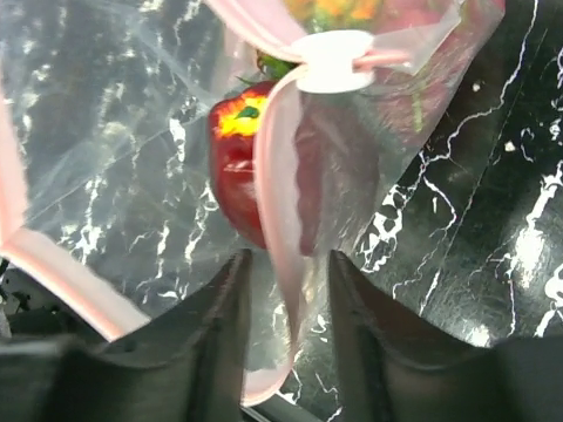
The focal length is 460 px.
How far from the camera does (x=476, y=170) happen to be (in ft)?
1.06

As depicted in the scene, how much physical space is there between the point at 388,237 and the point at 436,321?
7.1cm

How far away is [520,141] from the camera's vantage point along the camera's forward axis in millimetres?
311

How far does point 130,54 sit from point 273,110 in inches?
16.20

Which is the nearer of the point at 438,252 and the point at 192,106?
the point at 438,252

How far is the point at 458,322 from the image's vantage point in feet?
1.09

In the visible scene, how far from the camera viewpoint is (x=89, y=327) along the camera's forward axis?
1.635 ft

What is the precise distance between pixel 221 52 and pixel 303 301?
1.093 feet

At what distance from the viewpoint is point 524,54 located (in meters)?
0.31

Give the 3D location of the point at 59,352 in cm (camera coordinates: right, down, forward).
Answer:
(-1.7, 1.1, 3.5)

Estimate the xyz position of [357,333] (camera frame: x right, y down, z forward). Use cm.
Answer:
(1.3, 2.2, 8.2)

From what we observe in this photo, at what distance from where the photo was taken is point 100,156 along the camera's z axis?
1.585ft

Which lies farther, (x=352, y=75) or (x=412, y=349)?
(x=352, y=75)

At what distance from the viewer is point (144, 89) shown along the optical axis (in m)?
0.46

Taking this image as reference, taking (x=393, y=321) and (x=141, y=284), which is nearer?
(x=393, y=321)

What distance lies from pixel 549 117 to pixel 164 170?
0.33 meters

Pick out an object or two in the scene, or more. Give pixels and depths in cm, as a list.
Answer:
- pink strip (278, 197): 12.0 cm
- white slider (332, 63): 9.2 cm

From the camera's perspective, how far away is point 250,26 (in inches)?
3.58
